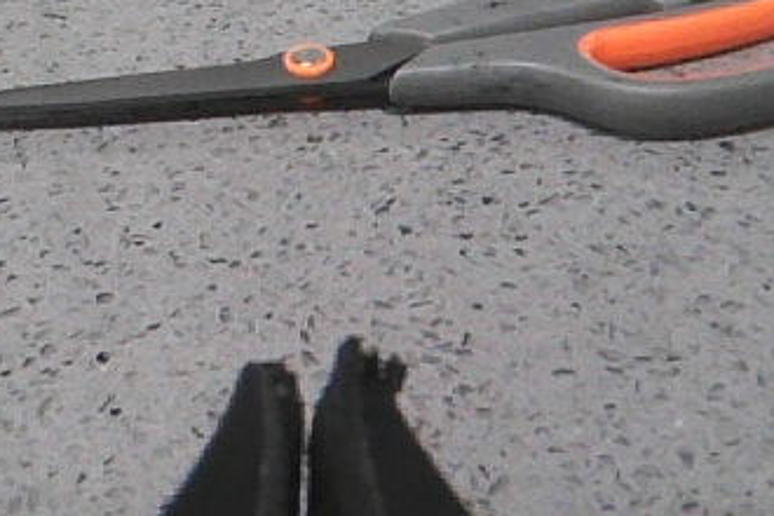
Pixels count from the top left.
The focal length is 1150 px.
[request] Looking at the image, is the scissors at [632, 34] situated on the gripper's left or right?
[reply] right
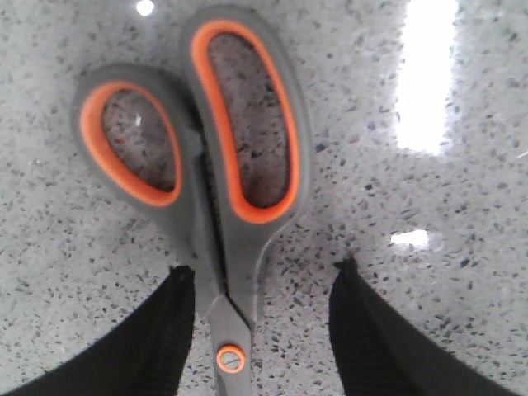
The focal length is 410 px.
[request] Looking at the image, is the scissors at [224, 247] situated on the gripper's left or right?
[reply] left
